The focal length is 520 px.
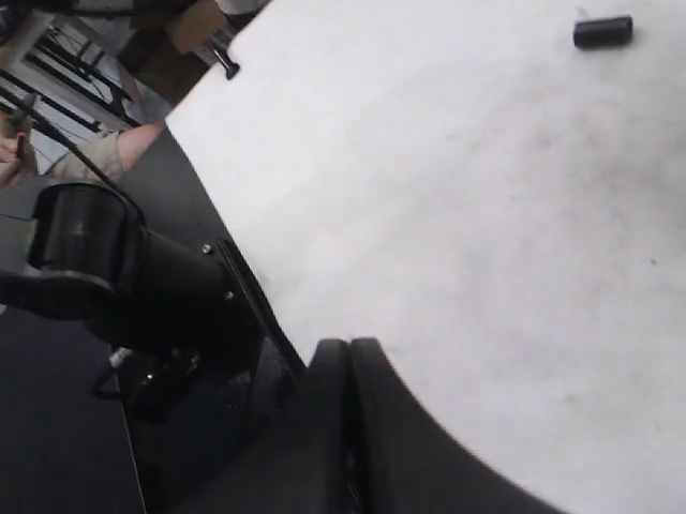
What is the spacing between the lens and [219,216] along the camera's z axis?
1.759 ft

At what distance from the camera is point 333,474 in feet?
0.225

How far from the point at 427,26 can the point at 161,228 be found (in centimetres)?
35.2

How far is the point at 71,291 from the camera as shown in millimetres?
338

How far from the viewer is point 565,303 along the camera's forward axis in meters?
0.305

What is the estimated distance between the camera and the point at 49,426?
55.3cm

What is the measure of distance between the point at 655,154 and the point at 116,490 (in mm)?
486

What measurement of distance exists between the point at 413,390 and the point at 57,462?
39.5 centimetres

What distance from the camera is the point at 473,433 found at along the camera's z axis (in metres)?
0.304

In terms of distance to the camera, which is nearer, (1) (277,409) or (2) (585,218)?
(2) (585,218)

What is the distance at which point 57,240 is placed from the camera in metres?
0.332

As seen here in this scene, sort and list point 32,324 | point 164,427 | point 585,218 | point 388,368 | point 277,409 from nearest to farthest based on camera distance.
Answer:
point 388,368
point 585,218
point 277,409
point 164,427
point 32,324

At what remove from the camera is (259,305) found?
0.443m

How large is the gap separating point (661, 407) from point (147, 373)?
394 millimetres

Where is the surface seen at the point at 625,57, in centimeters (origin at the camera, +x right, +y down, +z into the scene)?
(18.3, -11.6, 34.8)

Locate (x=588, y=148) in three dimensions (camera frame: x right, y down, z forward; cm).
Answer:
(15.4, -5.5, 33.6)

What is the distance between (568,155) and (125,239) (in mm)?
307

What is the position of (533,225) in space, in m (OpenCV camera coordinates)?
(0.119, -0.006, 0.336)

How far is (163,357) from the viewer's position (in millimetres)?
460

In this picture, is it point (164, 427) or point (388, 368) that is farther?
point (164, 427)

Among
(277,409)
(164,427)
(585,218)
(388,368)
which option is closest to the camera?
(388,368)

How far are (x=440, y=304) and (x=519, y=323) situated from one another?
54 mm

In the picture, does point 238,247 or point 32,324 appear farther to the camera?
point 32,324
